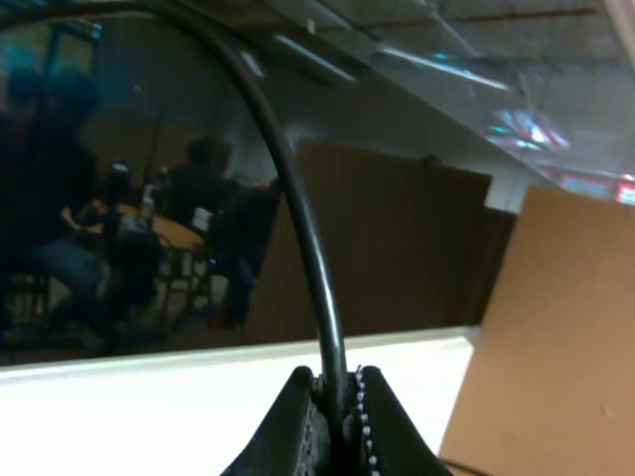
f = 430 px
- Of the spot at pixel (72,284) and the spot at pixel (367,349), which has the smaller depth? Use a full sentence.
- Looking at the spot at pixel (72,284) and the spot at pixel (367,349), what sits nearer the lens is the spot at pixel (72,284).
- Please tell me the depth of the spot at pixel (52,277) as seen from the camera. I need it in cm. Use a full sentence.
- From where the picture was taken, the spot at pixel (52,277) is about 44.7 cm away.
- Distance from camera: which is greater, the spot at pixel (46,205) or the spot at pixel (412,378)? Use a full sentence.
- Comparing the spot at pixel (46,205) with the spot at pixel (412,378), the object at greater depth is the spot at pixel (412,378).
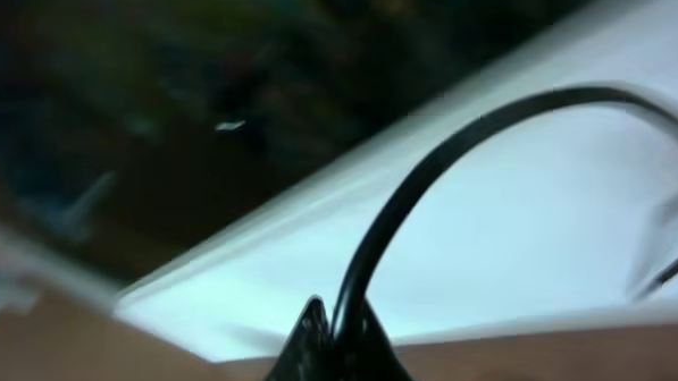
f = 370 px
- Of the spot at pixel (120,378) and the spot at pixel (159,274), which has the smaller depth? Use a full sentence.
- Looking at the spot at pixel (120,378) and the spot at pixel (159,274), what sits nearer the lens is the spot at pixel (159,274).
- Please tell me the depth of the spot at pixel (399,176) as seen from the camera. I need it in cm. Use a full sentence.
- From where the picture was taken, the spot at pixel (399,176) is about 40.2 cm away.
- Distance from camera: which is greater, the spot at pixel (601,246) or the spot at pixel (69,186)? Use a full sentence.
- Comparing the spot at pixel (601,246) with the spot at pixel (69,186), the object at greater depth is the spot at pixel (69,186).
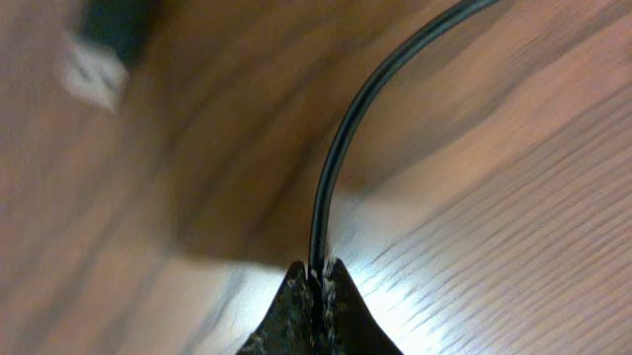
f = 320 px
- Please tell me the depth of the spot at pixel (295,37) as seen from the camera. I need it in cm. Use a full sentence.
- From where the picture was taken, the spot at pixel (295,37) is about 9.2 cm away.
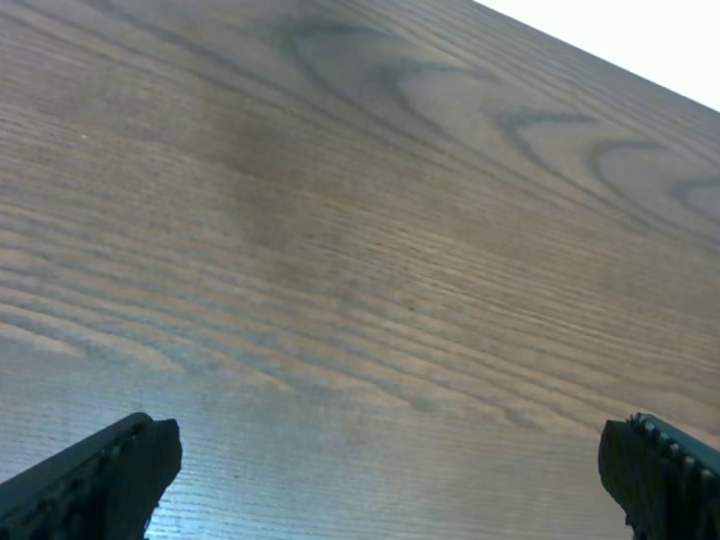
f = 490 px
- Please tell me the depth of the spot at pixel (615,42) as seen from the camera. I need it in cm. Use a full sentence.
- From where the picture was taken, the spot at pixel (615,42) is about 43.2 cm away.
